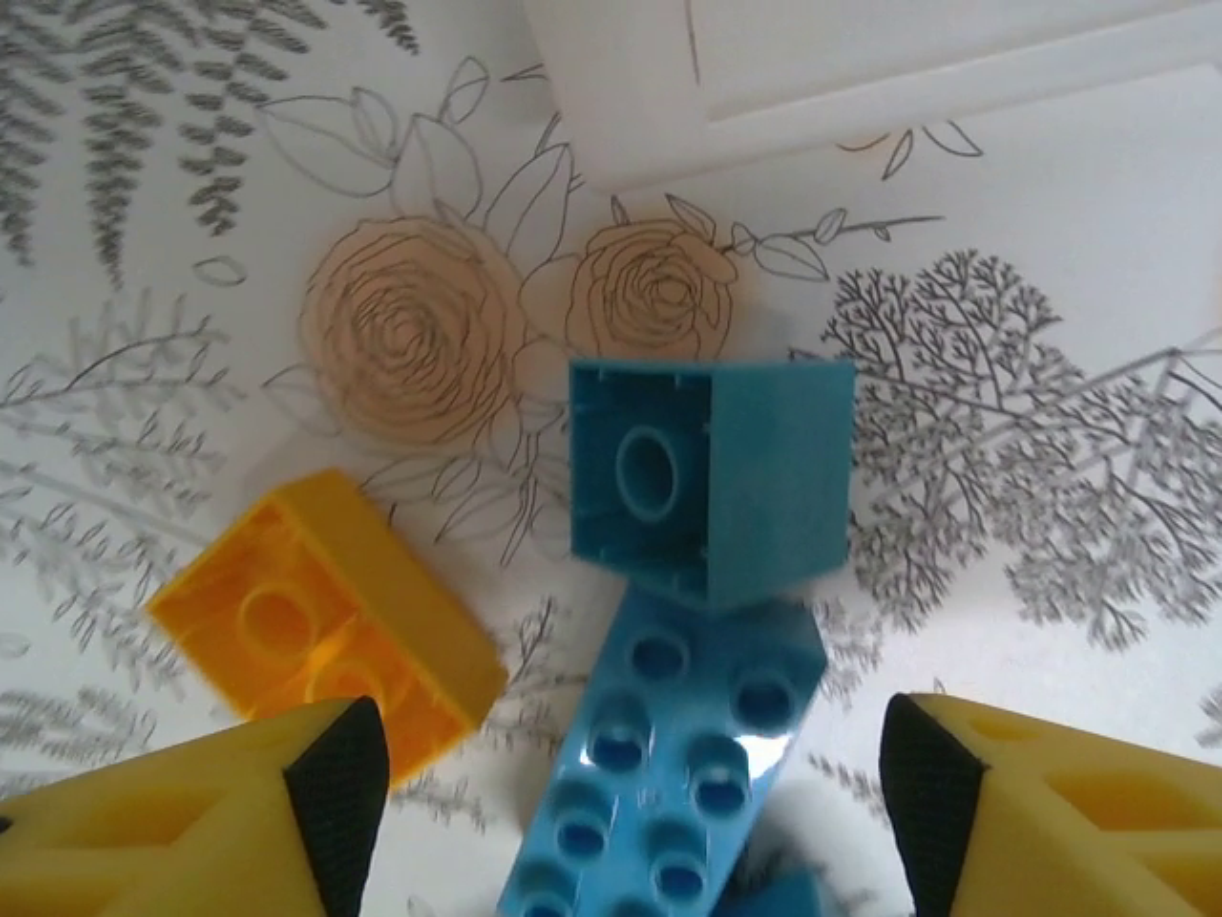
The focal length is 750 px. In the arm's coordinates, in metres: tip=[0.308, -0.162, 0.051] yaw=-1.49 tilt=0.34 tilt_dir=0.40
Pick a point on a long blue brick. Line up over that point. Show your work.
Long blue brick: at (669, 767)
Spot straight below the gripper: (642, 681)
Error right in the image ≈ 0.004 m
Error up in the image ≈ -0.014 m
Image right, in the arm's axes = (cos(yaw), sin(yaw)) = (cos(-1.49), sin(-1.49)) = (0.081, -0.997)
Image up, in the arm's axes = (-sin(yaw), cos(yaw)) = (0.997, 0.081)
Move = error right × image right + error up × image up = 0.004 × (0.081, -0.997) + (-0.014) × (0.997, 0.081) = (-0.014, -0.005) m
New position = tip + move = (0.308, -0.162) + (-0.014, -0.005) = (0.294, -0.167) m
Length of the move = √((-0.014)² + (-0.005)²) = 0.015 m
Lined up before the move (within 0.02 m)? 0.015 < 0.02, so yes
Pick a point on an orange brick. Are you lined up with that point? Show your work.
Orange brick: at (327, 619)
Spot straight below the gripper: (642, 681)
Error right in the image ≈ -0.048 m
Error up in the image ≈ 0.009 m
Image right, in the arm's axes = (cos(yaw), sin(yaw)) = (cos(-1.49), sin(-1.49)) = (0.081, -0.997)
Image up, in the arm's axes = (-sin(yaw), cos(yaw)) = (0.997, 0.081)
Move = error right × image right + error up × image up = -0.048 × (0.081, -0.997) + 0.009 × (0.997, 0.081) = (0.005, 0.049) m
New position = tip + move = (0.308, -0.162) + (0.005, 0.049) = (0.313, -0.113) m
Length of the move = √(0.005² + 0.049²) = 0.049 m
Lined up (within 0.02 m)? 0.049 ≥ 0.02, so no
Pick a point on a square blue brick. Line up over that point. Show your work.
Square blue brick: at (711, 480)
Spot straight below the gripper: (642, 681)
Error right in the image ≈ 0.010 m
Error up in the image ≈ 0.032 m
Image right, in the arm's axes = (cos(yaw), sin(yaw)) = (cos(-1.49), sin(-1.49)) = (0.081, -0.997)
Image up, in the arm's axes = (-sin(yaw), cos(yaw)) = (0.997, 0.081)
Move = error right × image right + error up × image up = 0.010 × (0.081, -0.997) + 0.032 × (0.997, 0.081) = (0.033, -0.007) m
New position = tip + move = (0.308, -0.162) + (0.033, -0.007) = (0.341, -0.169) m
Length of the move = √(0.033² + (-0.007)²) = 0.034 m
Lined up before the move (within 0.02 m)? 0.034 ≥ 0.02, so no
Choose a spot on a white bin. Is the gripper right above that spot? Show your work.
White bin: at (860, 58)
Spot straight below the gripper: (642, 681)
Error right in the image ≈ 0.025 m
Error up in the image ≈ 0.078 m
Image right, in the arm's axes = (cos(yaw), sin(yaw)) = (cos(-1.49), sin(-1.49)) = (0.081, -0.997)
Image up, in the arm's axes = (-sin(yaw), cos(yaw)) = (0.997, 0.081)
Move = error right × image right + error up × image up = 0.025 × (0.081, -0.997) + 0.078 × (0.997, 0.081) = (0.080, -0.019) m
New position = tip + move = (0.308, -0.162) + (0.080, -0.019) = (0.388, -0.181) m
Length of the move = √(0.080² + (-0.019)²) = 0.082 m
Lined up (within 0.02 m)? 0.082 ≥ 0.02, so no
